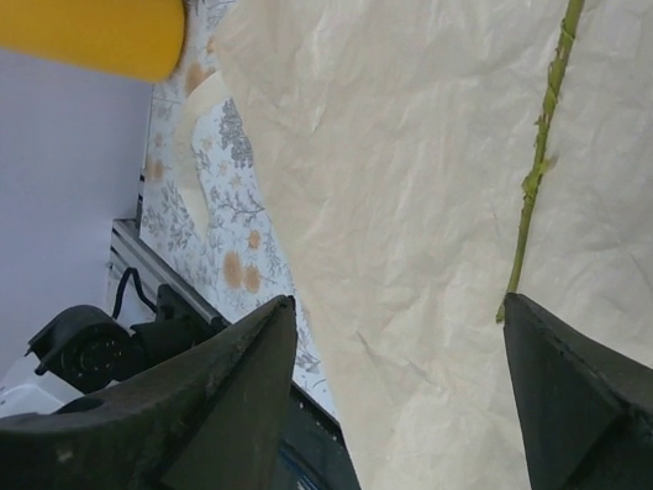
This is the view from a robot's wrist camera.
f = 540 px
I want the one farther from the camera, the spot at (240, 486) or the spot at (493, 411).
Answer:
the spot at (493, 411)
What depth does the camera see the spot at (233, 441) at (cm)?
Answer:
9.7 cm
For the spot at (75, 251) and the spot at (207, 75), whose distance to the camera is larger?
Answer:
the spot at (75, 251)
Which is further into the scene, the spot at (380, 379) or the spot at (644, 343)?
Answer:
the spot at (380, 379)
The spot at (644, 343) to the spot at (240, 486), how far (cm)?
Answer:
22.1 cm
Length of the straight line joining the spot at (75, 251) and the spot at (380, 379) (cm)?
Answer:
62.2 cm
